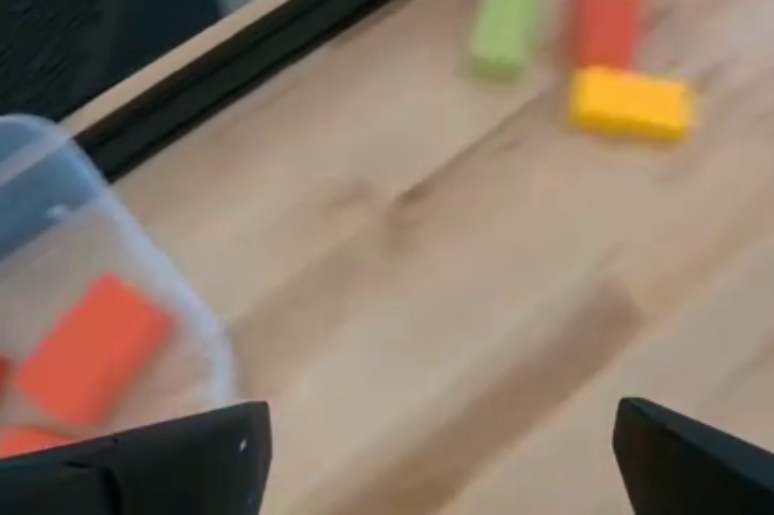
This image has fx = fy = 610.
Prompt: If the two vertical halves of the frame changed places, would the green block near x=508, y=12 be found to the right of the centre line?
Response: no

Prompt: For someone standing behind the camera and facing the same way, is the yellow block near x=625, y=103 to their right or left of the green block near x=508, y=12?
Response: right

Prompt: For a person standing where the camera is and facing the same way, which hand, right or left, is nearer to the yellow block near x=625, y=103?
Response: right

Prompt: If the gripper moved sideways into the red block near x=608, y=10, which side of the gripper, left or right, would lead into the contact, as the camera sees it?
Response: right

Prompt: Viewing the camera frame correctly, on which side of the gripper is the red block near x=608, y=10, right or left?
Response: right

